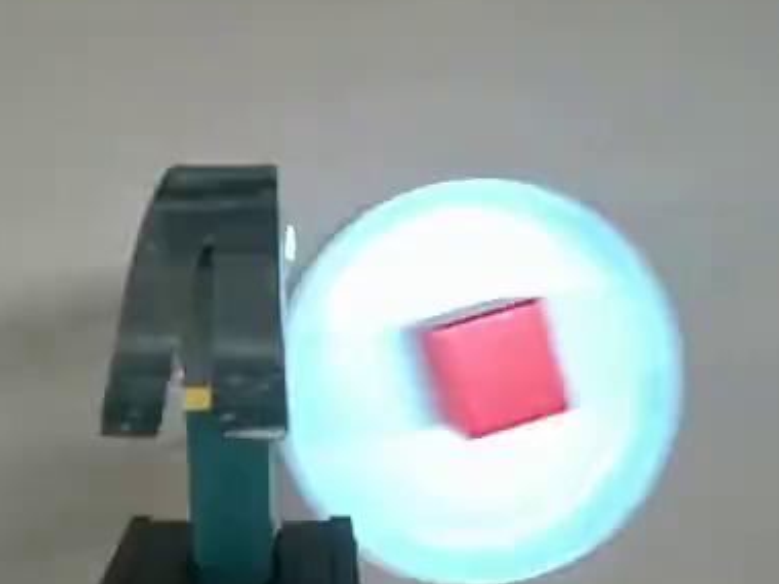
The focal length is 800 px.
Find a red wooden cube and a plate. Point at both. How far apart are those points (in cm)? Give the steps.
Red wooden cube: pixel (493, 367), depth: about 32.5 cm
Plate: pixel (595, 445), depth: about 37.5 cm
Difference across the image: about 7.4 cm
Depth difference = 37.5 - 32.5 = 5.0 cm
Straight-line distance = sqrt(difference across the image^2 + depth difference^2) = sqrt(7.4^2 + 5.0^2) = 8.9 cm
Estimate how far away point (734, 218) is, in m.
0.385
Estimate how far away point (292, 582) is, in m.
0.119
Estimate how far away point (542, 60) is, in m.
0.377
